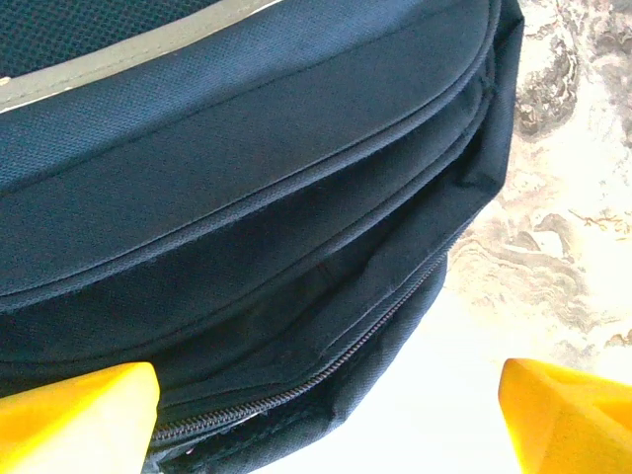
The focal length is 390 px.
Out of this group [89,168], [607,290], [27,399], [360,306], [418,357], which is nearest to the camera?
[27,399]

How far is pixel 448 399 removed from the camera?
245 millimetres

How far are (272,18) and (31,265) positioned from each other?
0.327 feet

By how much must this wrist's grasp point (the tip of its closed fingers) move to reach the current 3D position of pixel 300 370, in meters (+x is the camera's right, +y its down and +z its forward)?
(-0.008, 0.009, 0.035)

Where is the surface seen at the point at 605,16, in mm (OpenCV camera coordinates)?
(261, -202, 351)

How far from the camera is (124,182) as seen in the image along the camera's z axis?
0.366 feet

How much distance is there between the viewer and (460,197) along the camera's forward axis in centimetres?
16.0

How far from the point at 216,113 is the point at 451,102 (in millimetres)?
91

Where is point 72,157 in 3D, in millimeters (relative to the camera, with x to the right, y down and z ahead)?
(-69, -22, 107)

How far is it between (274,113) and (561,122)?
0.942ft

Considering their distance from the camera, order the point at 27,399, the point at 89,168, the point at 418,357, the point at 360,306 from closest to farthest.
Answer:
the point at 27,399
the point at 89,168
the point at 360,306
the point at 418,357

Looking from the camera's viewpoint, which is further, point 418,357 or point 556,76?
point 556,76

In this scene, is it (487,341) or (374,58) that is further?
(487,341)

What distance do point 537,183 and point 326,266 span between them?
0.743ft

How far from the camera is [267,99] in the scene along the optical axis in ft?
0.41

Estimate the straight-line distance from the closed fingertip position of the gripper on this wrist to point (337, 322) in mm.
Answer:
43

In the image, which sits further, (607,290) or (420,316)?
(607,290)

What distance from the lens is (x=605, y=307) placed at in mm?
313

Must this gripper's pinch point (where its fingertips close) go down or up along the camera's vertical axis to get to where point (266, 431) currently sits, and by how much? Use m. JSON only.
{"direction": "down", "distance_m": 0.035}

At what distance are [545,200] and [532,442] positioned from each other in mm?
263

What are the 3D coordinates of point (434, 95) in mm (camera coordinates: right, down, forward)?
(43, -53, 144)

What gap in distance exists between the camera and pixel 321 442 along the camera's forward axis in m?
0.21

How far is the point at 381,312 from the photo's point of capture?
138mm

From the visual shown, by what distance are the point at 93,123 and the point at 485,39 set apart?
0.477 ft

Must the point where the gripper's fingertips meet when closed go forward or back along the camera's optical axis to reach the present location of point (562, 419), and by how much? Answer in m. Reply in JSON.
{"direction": "back", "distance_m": 0.023}

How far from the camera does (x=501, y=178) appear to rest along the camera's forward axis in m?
0.16

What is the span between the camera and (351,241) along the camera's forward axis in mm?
154
